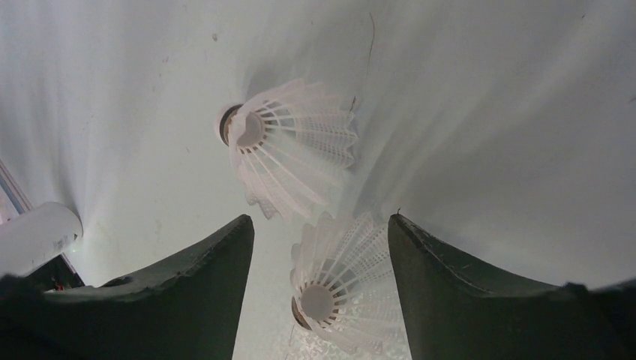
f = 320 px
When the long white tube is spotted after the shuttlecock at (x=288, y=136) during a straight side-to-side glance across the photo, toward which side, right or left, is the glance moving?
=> left
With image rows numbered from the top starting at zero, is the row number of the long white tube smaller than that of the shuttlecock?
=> no
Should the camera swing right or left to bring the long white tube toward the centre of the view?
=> left
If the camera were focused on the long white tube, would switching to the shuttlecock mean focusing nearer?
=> yes
